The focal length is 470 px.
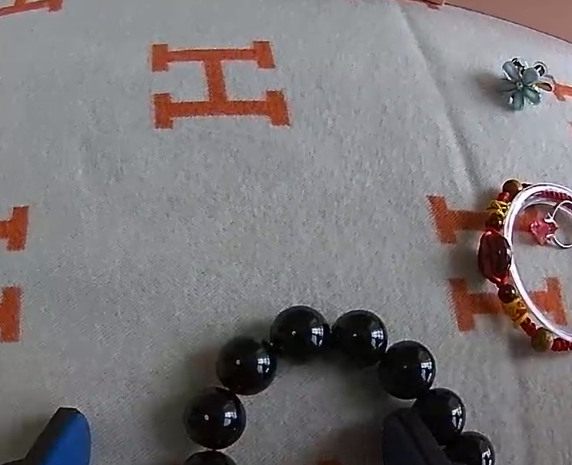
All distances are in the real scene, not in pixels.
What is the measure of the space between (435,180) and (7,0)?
210mm

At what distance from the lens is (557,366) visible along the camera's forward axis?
131 mm

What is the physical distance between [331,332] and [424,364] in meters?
0.03

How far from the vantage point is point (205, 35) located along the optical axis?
6.90 inches

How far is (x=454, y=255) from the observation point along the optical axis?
14.3 centimetres

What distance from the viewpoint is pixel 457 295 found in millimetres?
138

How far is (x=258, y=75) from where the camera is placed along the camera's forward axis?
167mm

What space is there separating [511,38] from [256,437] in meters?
0.21

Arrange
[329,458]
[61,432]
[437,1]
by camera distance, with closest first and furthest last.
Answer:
[61,432] → [329,458] → [437,1]

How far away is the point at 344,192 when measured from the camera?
0.486ft

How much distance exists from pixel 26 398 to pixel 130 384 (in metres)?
0.03

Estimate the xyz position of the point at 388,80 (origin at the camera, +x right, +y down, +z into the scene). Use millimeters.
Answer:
(40, -59, 173)

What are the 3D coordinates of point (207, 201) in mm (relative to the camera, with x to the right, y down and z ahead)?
(-24, -10, 142)

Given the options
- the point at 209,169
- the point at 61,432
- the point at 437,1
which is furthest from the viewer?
the point at 437,1

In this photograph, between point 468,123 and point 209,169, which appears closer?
point 209,169

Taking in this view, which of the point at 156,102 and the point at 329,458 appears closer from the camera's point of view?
the point at 329,458

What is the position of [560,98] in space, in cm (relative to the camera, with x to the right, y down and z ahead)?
(12.7, -6.5, 18.7)

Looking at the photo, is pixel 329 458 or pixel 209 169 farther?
pixel 209 169

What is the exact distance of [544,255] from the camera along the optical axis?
14.8 centimetres

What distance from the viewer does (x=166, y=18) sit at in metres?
0.18

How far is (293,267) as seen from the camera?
0.14 meters

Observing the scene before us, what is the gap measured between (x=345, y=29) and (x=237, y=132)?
0.07 meters

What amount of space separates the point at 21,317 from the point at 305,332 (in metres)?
0.08
